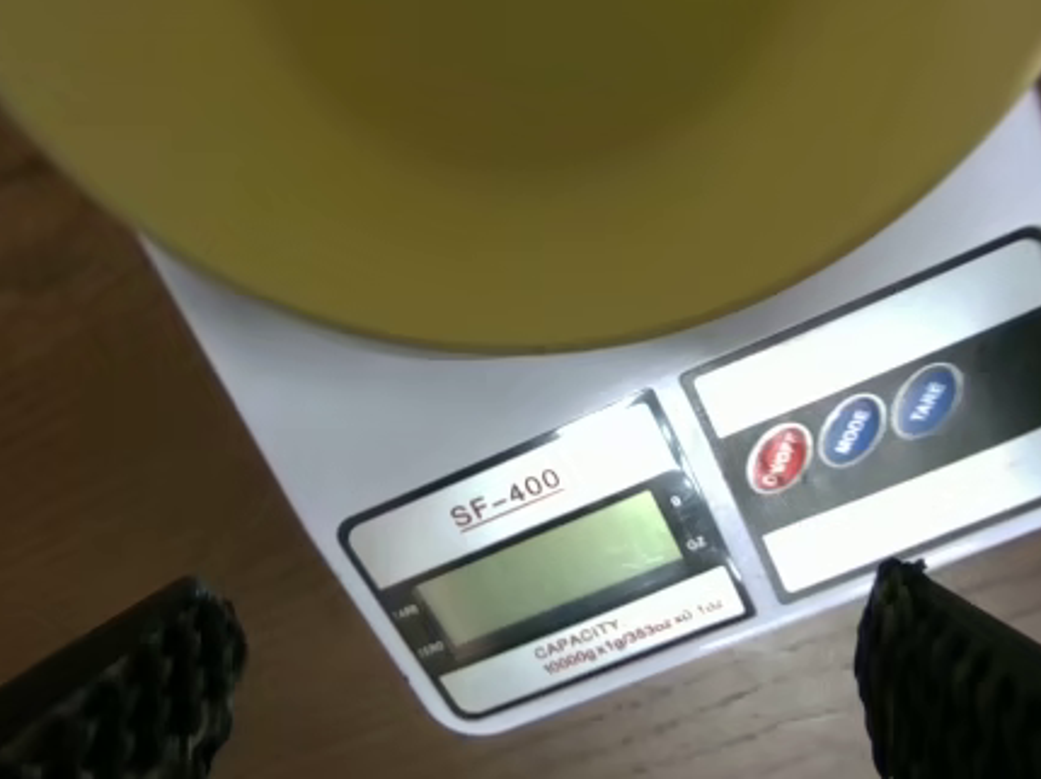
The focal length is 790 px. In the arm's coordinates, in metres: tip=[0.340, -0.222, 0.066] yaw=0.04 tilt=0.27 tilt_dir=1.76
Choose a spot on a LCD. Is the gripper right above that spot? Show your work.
LCD: pixel (558, 581)
Going straight down, the gripper lands at: (559, 469)
Error right in the image ≈ 0.000 m
Error up in the image ≈ -0.025 m
Image right, in the arm's axes = (cos(yaw), sin(yaw)) = (cos(0.04), sin(0.04)) = (0.999, 0.040)
Image up, in the arm's axes = (-sin(yaw), cos(yaw)) = (-0.040, 0.999)
Move = error right × image right + error up × image up = 0.000 × (0.999, 0.040) + (-0.025) × (-0.040, 0.999) = (0.001, -0.025) m
New position = tip + move = (0.340, -0.222) + (0.001, -0.025) = (0.341, -0.247) m
Length of the move = √(0.001² + (-0.025)²) = 0.025 m
Lined up (within 0.02 m)? 0.025 ≥ 0.02, so no
